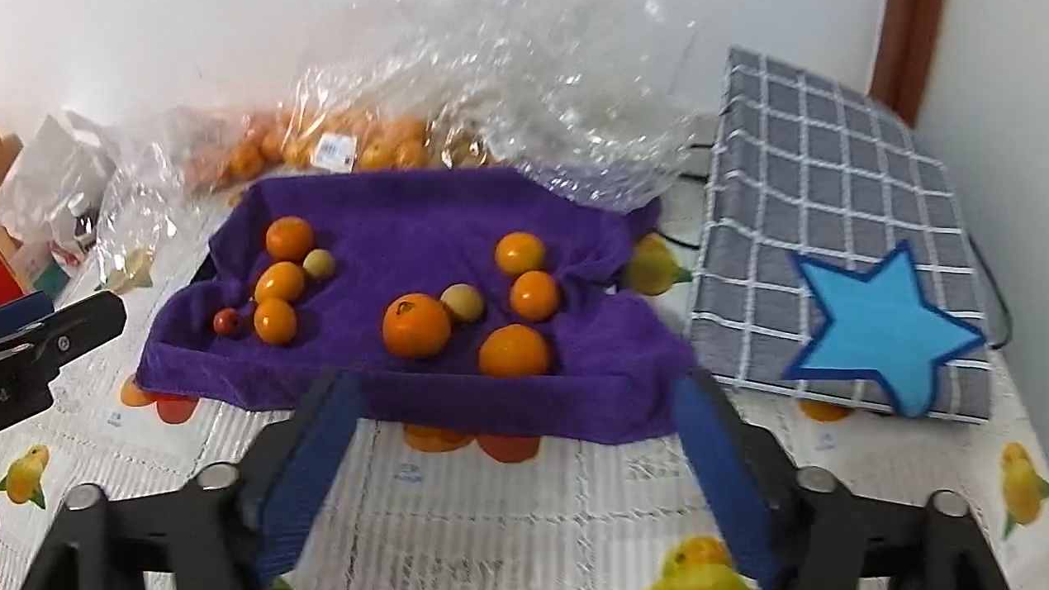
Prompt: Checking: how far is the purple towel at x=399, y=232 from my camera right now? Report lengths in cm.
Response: 42.1 cm

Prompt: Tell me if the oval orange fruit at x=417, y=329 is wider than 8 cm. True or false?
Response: False

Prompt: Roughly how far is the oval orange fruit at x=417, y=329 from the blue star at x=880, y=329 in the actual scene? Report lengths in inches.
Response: 12.1 in

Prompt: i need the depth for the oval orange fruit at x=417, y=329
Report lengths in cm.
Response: 30.4 cm

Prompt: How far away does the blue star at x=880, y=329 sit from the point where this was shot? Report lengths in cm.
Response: 27.6 cm

